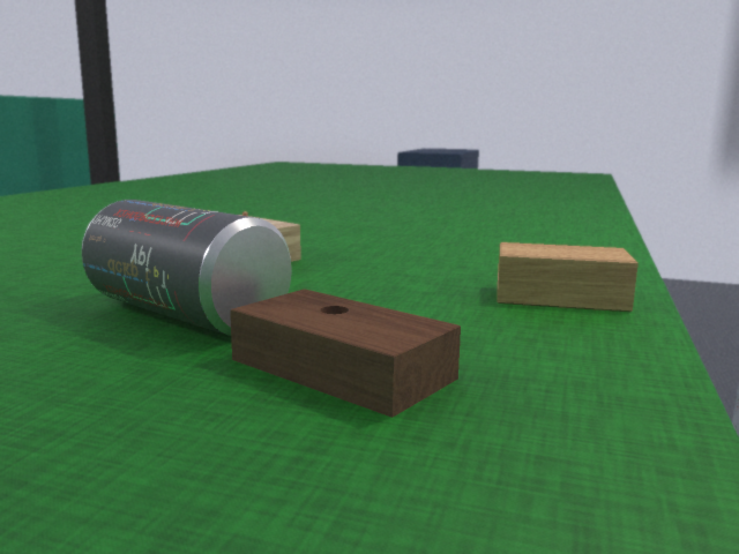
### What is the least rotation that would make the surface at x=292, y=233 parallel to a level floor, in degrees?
90°.

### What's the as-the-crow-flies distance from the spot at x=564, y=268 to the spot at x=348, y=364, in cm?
20 centimetres.

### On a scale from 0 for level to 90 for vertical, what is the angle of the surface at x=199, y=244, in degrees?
50°.

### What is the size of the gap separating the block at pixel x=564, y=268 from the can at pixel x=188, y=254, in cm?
14 centimetres.

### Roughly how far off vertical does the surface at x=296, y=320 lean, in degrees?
90°.

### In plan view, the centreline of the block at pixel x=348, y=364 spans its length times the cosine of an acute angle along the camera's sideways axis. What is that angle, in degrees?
38°.

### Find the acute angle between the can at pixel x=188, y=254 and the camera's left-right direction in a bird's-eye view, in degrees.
38°.

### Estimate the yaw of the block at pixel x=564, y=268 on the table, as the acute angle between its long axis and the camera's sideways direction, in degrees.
11°.

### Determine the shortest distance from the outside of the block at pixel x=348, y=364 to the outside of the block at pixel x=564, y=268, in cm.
13 centimetres.

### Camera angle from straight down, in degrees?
76°.

